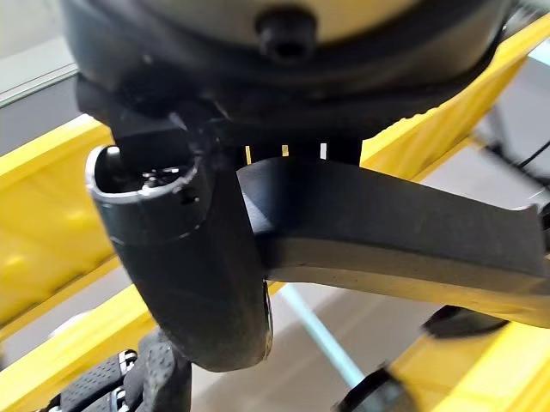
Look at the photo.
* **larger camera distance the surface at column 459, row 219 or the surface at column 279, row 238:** the surface at column 459, row 219
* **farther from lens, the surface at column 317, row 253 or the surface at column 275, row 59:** the surface at column 317, row 253
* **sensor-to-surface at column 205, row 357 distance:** 9.6 centimeters
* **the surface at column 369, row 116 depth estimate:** 6.4 centimeters
